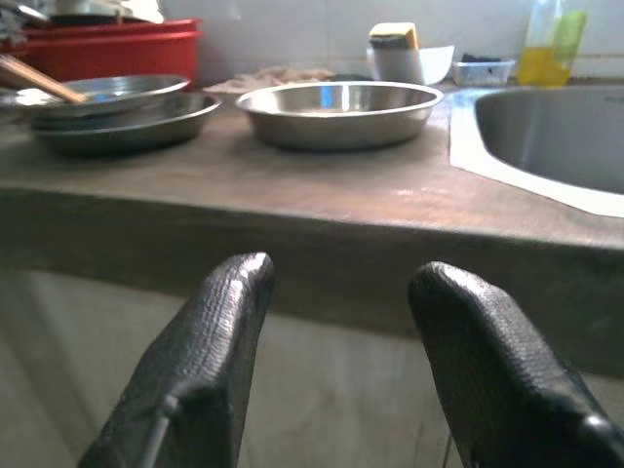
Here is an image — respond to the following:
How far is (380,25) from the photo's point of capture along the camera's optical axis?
1.886 ft

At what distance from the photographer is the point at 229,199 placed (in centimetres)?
24.5

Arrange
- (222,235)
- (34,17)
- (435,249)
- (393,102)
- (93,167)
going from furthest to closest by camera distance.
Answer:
(34,17) → (393,102) → (93,167) → (222,235) → (435,249)

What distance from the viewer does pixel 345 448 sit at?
0.350 metres

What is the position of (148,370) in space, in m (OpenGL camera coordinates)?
(-0.025, -0.021, -0.059)

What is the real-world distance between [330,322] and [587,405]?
201 mm

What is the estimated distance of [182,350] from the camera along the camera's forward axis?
0.199 ft

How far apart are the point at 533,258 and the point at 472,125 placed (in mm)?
231

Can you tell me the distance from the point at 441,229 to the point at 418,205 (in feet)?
0.100

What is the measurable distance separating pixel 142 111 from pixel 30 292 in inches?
7.95

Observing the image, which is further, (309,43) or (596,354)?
(309,43)

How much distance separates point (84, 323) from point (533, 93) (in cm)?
64.5

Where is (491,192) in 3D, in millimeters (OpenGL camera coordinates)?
(107, 25, -238)

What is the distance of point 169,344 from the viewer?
6.3 centimetres

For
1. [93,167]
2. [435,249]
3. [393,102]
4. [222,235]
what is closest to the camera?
[435,249]

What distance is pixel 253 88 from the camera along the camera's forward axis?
2.137ft

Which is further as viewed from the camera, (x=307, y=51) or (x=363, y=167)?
(x=307, y=51)

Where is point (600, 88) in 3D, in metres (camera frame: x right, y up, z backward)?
(0.408, 0.209, -0.565)

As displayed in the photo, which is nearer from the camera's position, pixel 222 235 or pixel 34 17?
pixel 222 235

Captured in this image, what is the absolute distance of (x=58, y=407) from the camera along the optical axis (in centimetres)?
45.9

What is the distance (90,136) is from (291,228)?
0.199m

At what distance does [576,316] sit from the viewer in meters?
0.197

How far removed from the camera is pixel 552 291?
0.195 metres
